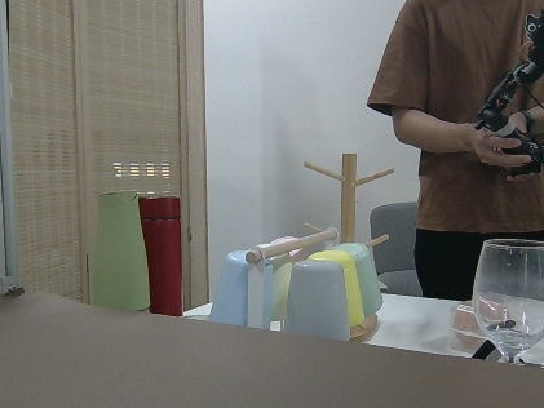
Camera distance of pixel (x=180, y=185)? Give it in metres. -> It's roughly 1.949 metres from the lens.
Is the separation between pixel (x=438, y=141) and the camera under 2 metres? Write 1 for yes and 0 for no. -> 1
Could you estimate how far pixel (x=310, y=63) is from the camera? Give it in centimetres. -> I'd estimate 259.8 centimetres.
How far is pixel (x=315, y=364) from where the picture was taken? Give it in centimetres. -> The camera is 49.4 centimetres from pixel (x=315, y=364).
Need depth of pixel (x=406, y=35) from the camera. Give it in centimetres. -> 152.6 centimetres.
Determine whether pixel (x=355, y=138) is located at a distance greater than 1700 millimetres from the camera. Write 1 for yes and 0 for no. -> 1
